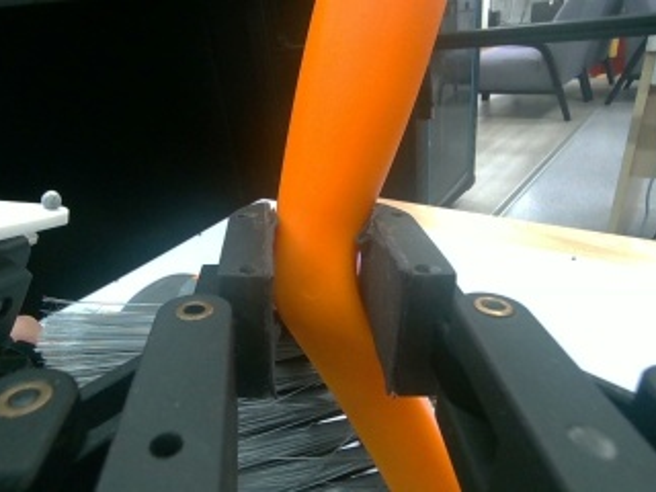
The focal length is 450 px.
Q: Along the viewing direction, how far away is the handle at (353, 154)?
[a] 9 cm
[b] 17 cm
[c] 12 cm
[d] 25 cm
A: a
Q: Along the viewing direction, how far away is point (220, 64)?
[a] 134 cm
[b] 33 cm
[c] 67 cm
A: a
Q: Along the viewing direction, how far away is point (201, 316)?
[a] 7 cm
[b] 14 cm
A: a
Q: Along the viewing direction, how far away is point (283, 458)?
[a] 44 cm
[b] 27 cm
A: b
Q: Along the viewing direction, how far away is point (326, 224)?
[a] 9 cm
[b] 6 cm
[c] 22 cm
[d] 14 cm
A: a
